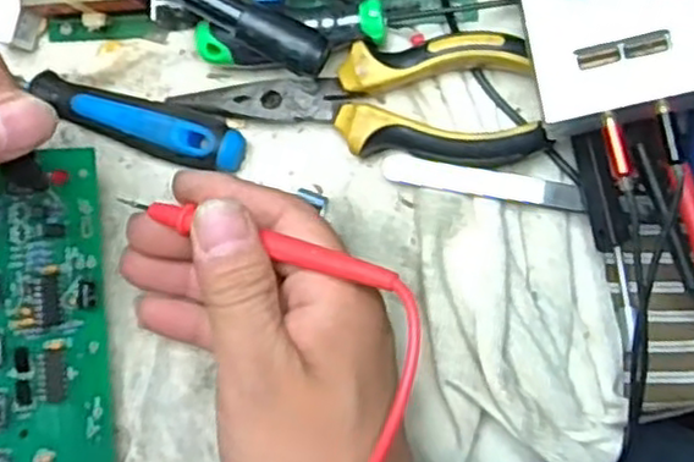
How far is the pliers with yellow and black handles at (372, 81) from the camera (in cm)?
34.0
